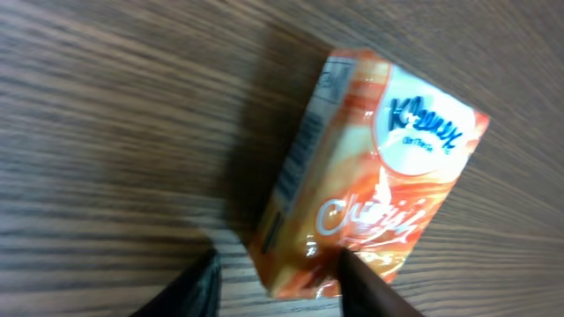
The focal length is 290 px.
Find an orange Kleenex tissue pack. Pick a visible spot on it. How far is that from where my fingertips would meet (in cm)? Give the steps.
Where the fingertips would meet: at (278, 262), depth ≈ 9.5 cm
Orange Kleenex tissue pack: at (384, 144), depth ≈ 7.2 cm
Forward = object depth − fingertip depth = 7.2 − 9.5 = -2.3 cm
Right of the fingertips ≈ 2.7 cm
Down from the fingertips ≈ -3.8 cm
Straight-line distance = √(forward² + right² + down²) = √((-2.3)² + 2.7² + (-3.8)²) = 5.2 cm
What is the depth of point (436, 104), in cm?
7.3
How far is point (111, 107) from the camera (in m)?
0.069
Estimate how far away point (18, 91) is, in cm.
6.1
